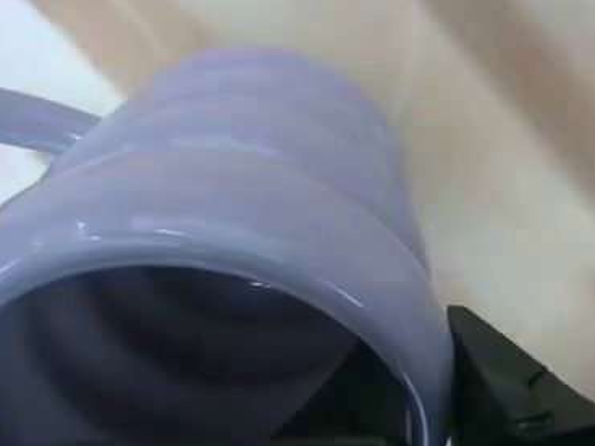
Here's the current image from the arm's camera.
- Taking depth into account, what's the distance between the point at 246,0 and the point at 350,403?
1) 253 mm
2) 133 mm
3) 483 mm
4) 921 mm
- 2) 133 mm
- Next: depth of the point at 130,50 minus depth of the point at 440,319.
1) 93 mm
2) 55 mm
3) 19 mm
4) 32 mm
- 1) 93 mm
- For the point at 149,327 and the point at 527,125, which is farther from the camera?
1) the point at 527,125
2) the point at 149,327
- 1) the point at 527,125
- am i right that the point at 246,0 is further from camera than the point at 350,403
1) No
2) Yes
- 2) Yes
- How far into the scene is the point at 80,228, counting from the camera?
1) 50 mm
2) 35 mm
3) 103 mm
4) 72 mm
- 4) 72 mm
